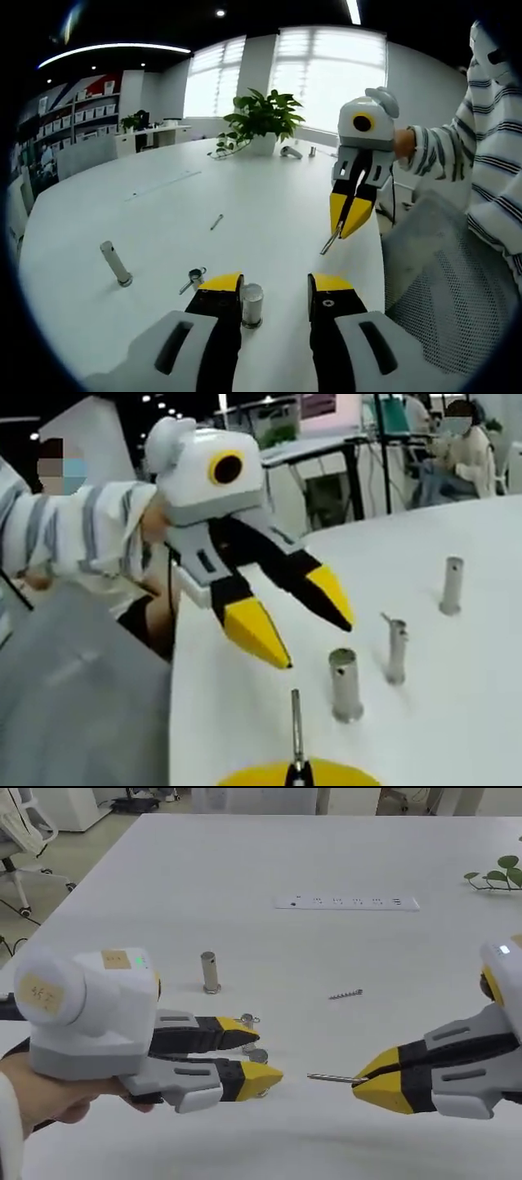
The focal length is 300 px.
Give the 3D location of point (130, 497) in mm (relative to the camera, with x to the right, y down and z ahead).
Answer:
(-129, -94, 272)

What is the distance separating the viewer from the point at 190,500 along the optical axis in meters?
0.204

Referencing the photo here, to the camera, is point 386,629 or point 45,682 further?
point 386,629

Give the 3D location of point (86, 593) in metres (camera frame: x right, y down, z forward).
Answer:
(-0.195, -0.002, 0.300)

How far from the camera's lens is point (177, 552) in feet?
0.675

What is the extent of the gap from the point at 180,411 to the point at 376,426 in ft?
15.143

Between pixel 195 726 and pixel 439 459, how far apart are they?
7.593 feet

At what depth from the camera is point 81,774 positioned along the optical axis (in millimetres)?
177

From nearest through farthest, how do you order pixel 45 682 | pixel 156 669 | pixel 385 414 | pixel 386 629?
pixel 45 682
pixel 386 629
pixel 156 669
pixel 385 414

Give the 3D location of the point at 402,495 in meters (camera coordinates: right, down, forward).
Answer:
(1.042, -0.739, 2.043)

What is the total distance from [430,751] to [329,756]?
0.077 meters

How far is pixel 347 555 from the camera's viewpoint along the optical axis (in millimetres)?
485

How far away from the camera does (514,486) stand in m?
2.164

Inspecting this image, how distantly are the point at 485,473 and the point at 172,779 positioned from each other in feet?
7.488

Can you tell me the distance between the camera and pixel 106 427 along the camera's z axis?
4.003 metres

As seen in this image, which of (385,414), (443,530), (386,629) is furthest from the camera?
(385,414)

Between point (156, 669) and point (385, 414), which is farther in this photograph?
point (385, 414)

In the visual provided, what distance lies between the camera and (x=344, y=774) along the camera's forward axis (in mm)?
87

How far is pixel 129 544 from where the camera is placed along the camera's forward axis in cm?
29.2

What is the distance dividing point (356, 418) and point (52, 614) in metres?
0.691

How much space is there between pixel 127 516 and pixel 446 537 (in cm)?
49.5

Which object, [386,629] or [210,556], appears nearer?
[210,556]

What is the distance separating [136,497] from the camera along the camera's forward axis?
0.890ft
